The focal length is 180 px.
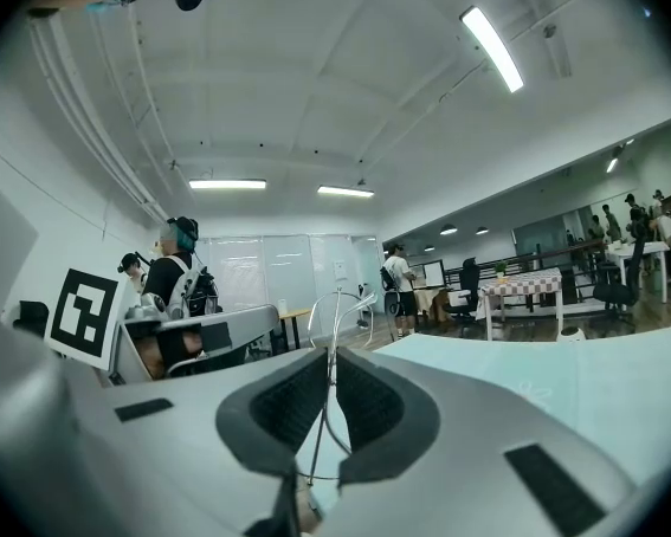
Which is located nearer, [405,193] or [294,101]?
[294,101]

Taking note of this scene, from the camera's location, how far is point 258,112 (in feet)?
6.453

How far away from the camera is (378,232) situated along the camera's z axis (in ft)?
16.391

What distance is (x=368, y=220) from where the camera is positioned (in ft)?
15.987

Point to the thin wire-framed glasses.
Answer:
(333, 314)

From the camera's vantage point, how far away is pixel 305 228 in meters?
4.039

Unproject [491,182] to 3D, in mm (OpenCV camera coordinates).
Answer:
(2668, -1436, 2285)

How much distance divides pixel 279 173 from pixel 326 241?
186.0 centimetres

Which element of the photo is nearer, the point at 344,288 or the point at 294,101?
the point at 294,101

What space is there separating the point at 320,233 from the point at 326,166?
5.044 feet

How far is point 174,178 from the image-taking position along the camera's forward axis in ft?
8.187

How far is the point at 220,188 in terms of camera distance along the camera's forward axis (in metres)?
3.251

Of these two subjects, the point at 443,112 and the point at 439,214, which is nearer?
the point at 443,112

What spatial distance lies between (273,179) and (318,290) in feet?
8.640

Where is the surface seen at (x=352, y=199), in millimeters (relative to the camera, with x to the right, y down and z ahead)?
(462, -1912, 4711)

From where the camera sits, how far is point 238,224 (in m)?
3.391

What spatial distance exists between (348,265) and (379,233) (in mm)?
1446

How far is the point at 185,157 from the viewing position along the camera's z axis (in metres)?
2.155
